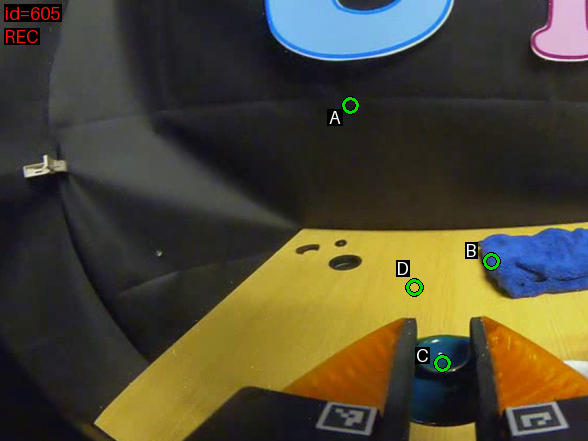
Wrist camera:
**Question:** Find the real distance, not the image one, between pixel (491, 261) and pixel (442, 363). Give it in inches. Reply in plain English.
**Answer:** The distance from pixel (491, 261) to pixel (442, 363) is 14.1 inches.

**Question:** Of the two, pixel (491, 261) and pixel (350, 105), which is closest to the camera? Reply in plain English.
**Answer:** Pixel (491, 261) and pixel (350, 105) differ in depth, and the closer of them is pixel (491, 261).

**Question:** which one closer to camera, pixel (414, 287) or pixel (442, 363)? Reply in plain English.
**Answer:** Looking at pixel (414, 287) and pixel (442, 363), what sits nearer the lens is pixel (442, 363).

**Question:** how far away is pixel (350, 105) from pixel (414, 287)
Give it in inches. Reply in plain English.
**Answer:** As the crow flies, pixel (414, 287) to pixel (350, 105) is 12.3 inches.

